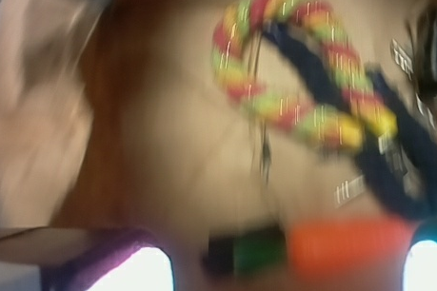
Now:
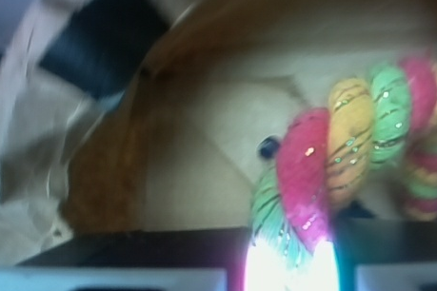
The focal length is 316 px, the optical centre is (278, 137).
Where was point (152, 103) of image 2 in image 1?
[115, 37]
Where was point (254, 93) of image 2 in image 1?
[209, 16]
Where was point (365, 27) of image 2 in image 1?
out of view
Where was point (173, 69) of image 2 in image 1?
[130, 3]
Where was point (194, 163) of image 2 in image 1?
[163, 86]
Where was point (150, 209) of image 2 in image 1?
[128, 134]
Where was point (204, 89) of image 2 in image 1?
[162, 18]
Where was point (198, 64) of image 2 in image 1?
out of view
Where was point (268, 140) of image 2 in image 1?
hidden
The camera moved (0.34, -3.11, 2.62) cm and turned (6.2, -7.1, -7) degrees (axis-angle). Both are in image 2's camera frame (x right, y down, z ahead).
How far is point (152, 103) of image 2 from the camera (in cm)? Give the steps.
Match in image 1: (115, 37)
Lens distortion: too large to triangulate
Depth ≈ 18.2 cm
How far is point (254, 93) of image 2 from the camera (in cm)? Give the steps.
Match in image 1: (209, 16)
Lens distortion: small
Corrected for the turn = (209, 16) rotated by (-6.2, 7.1, 7) degrees = (263, 51)
Disparity in y = 51 − 93 = -42 px
Pixels from centre = 51 − 137 = -86 px
Depth = (focal length × move down − pixels from centre × move ahead) / disparity = (316 × (-3.11) − (-86) × 2.62) / (-42) = (-982.76 − (-225.32)) / (-42) = -757.44 / (-42) = 18.0 cm
